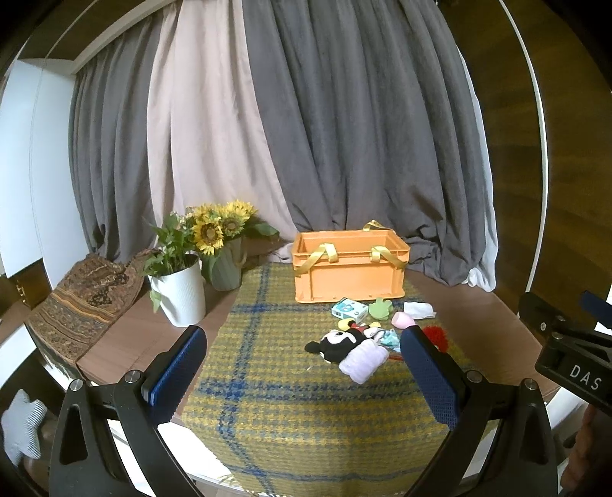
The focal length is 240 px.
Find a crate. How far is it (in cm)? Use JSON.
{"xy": [350, 268], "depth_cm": 56.3}
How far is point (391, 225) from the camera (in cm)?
77.5
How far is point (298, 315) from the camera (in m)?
0.558
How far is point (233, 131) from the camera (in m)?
0.664
